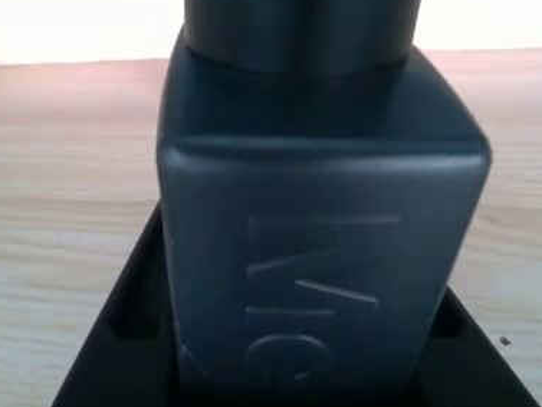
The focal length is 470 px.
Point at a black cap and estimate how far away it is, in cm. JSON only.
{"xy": [289, 15], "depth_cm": 5.6}
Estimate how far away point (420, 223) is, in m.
0.055
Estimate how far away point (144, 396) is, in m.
0.070
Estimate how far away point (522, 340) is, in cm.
16.3
